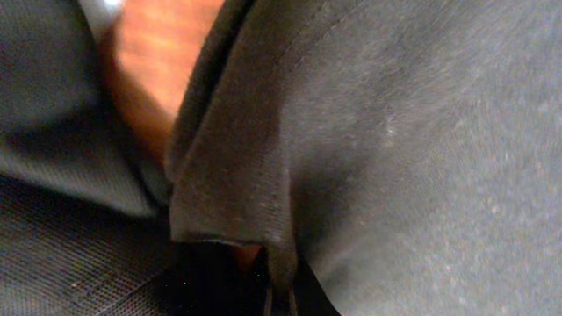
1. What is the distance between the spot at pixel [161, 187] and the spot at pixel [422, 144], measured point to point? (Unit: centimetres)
About 8.2 centimetres.
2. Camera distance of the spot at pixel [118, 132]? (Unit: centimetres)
The camera is 7.6 centimetres from the spot at pixel [118, 132].
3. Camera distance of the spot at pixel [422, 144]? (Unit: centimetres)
The camera is 9.0 centimetres from the spot at pixel [422, 144].
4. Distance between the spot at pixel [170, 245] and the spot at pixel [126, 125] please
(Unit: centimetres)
It's about 3.7 centimetres.
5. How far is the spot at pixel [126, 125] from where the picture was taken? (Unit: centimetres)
7.8 centimetres.
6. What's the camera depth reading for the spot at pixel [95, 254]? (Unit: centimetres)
7.3 centimetres, roughly.
